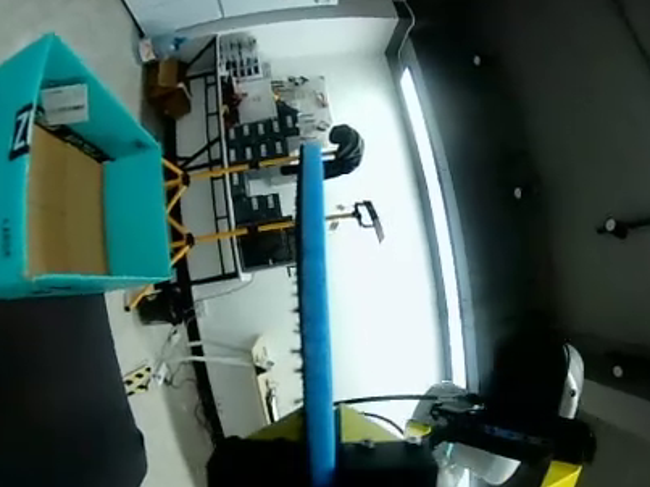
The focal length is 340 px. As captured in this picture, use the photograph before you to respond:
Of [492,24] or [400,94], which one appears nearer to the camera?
[492,24]

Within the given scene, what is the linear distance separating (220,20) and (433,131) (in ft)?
7.635

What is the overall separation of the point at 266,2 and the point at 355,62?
128.5 cm

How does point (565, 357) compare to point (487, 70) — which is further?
point (487, 70)

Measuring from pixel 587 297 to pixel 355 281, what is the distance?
2.110 m

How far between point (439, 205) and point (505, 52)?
180.2cm

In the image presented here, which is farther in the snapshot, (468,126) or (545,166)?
(468,126)

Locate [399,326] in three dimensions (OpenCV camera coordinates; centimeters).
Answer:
(70.2, 77.0, 307.7)

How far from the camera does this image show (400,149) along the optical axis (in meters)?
3.353

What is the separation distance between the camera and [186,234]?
2330 mm

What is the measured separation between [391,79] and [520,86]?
1454 mm

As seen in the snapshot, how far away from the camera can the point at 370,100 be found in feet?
11.184

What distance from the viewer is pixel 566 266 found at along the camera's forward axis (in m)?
2.434

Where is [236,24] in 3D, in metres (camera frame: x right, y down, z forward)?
(-0.825, -2.132, 2.700)

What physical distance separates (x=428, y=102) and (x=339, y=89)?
94.1 centimetres

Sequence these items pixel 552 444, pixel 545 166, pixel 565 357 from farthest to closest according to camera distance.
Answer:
pixel 545 166, pixel 565 357, pixel 552 444

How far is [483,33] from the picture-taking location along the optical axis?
9.433ft

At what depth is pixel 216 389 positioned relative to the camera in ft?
9.541

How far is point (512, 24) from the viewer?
2429 millimetres

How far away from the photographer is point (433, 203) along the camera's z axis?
10.047 ft

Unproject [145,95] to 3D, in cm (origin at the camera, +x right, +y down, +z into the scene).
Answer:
(-160.2, -139.7, 258.6)

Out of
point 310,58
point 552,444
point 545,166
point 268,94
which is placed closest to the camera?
point 552,444

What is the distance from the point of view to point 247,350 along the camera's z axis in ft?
9.565
